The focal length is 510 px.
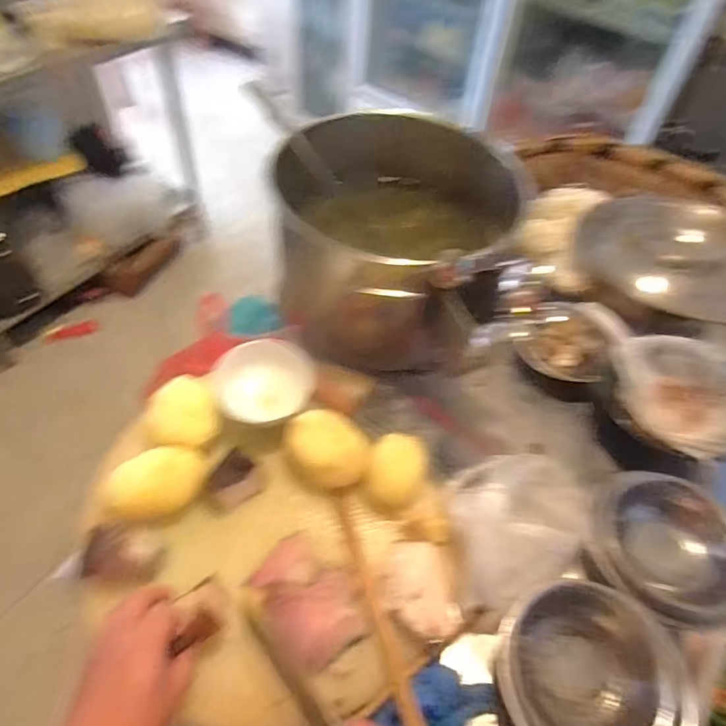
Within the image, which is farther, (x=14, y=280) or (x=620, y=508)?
(x=14, y=280)

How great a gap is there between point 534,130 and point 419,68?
667 millimetres

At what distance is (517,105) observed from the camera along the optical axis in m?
1.85

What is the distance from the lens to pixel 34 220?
64.35 inches

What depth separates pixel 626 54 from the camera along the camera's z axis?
1587 mm

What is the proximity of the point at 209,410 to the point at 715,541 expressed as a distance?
0.57 meters

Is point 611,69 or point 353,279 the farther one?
point 611,69

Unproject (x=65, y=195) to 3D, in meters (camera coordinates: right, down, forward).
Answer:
(-0.968, -0.543, 1.674)

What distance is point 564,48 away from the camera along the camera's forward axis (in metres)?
1.69

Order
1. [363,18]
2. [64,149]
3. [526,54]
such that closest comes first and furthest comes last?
[64,149]
[526,54]
[363,18]

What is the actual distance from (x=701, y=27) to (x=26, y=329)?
2234 millimetres

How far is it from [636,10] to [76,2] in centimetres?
156.7

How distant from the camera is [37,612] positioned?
4.276 feet

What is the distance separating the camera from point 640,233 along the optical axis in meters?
0.91

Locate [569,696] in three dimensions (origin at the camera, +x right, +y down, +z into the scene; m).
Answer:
(0.201, 0.325, 0.501)

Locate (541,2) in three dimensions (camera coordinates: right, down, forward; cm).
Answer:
(56.7, -114.8, 163.7)

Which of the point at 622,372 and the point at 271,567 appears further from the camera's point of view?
the point at 622,372

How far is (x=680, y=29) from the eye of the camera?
1.45 metres

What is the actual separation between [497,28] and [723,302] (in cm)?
135.9

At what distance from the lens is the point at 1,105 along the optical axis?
1401 mm

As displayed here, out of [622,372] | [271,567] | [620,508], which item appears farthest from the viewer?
[622,372]

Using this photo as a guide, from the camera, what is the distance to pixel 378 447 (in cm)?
58.5

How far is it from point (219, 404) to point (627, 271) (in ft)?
2.45
